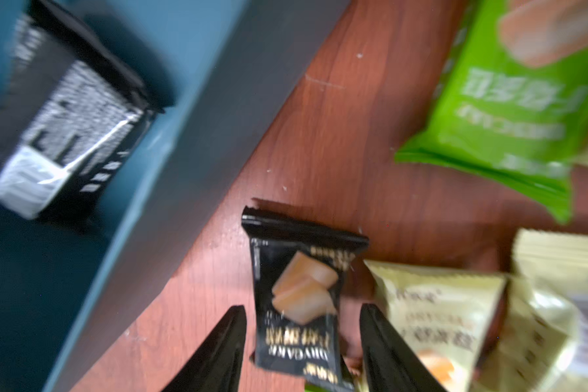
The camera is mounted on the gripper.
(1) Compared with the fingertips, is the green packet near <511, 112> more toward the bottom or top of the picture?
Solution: top
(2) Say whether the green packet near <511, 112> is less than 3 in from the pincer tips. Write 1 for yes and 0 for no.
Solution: 0
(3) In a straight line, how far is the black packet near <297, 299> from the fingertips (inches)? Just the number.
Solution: 0.4
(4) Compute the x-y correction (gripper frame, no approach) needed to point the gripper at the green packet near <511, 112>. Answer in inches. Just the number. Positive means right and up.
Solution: [2.4, 3.1]
